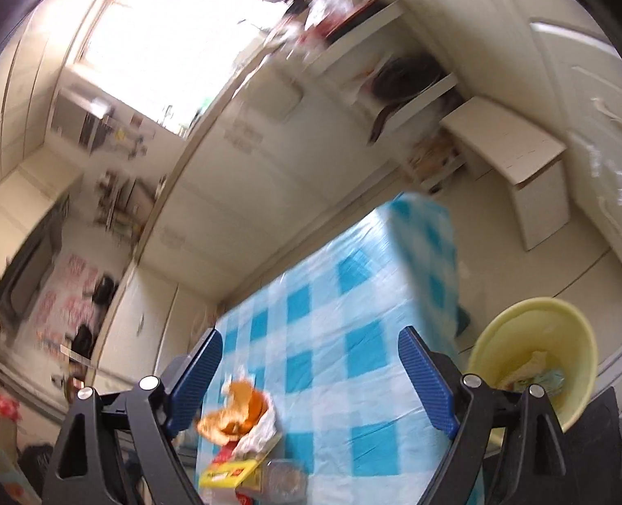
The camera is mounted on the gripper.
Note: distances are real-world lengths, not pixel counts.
distance from point (183, 69) to point (302, 276): 158.8 cm.
point (183, 69) depth value: 110.5 cm.
point (193, 388)-to-point (142, 269) depth gap: 130.3 cm.
est. distance point (295, 264) to point (298, 241): 12.9 cm.
farther target (point (298, 241), point (302, 276)): Point (298, 241).
